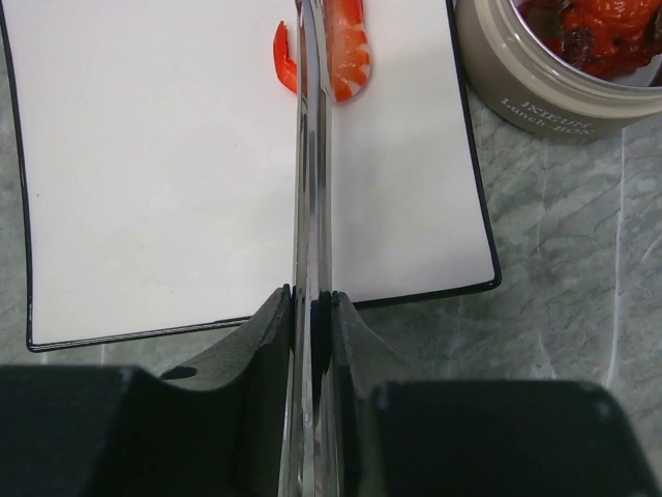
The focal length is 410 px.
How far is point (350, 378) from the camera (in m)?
0.07
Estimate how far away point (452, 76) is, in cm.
19.2
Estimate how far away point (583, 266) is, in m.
0.20
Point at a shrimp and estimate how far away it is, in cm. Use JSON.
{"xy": [350, 67], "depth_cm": 18.8}
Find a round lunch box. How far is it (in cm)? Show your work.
Position in the image: (543, 95)
Opposite edges: (459, 39), (648, 115)
Size in pixels = sqrt((648 - 459)^2 + (115 - 39)^2) = 204 px
Physical size ≈ 8.5 cm
Depth = focal length * physical size / size in pixels = 410 * 8.5 / 204 = 17.1 cm
